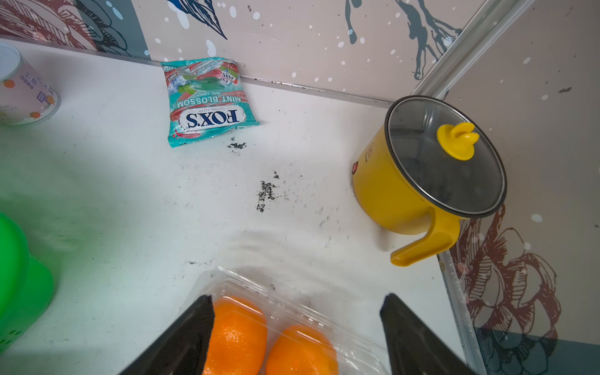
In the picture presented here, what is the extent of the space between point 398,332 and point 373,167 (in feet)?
0.762

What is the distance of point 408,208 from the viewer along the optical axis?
260mm

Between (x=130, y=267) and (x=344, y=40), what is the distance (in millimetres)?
468

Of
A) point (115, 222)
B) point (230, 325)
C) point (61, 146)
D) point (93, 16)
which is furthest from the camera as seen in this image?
point (93, 16)

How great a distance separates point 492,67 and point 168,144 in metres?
0.537

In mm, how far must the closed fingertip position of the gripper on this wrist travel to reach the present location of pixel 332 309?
211

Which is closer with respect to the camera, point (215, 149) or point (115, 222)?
point (115, 222)

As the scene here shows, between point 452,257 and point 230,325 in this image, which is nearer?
point 230,325

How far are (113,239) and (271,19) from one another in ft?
1.275

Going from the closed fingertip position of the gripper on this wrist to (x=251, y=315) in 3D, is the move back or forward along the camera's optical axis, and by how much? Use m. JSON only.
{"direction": "forward", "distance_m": 0.115}

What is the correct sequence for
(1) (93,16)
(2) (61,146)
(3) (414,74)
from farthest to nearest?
(3) (414,74)
(1) (93,16)
(2) (61,146)

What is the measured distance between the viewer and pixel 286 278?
10.97 inches

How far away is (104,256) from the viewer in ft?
0.798

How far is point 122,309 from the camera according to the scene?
22.7cm

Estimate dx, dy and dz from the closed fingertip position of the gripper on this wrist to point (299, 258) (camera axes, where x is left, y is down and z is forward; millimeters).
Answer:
(-1, 45, 198)

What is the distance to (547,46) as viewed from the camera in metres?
0.280

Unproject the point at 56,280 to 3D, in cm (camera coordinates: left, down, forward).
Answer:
(26.0, 9.5, 22.5)

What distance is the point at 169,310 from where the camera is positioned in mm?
237

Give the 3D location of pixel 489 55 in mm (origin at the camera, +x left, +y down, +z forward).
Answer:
(-326, -207, 358)

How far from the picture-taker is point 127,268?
0.799ft

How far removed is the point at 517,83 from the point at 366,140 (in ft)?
0.737

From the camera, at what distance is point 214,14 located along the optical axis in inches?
13.97

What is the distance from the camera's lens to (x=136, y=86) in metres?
0.348

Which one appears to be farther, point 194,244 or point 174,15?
point 174,15

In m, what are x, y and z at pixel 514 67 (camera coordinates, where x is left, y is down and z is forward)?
(-0.327, -0.165, 0.316)

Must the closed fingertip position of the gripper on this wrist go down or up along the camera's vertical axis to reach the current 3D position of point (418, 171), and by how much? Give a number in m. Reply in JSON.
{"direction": "up", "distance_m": 0.065}

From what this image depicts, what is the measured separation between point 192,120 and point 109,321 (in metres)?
0.248
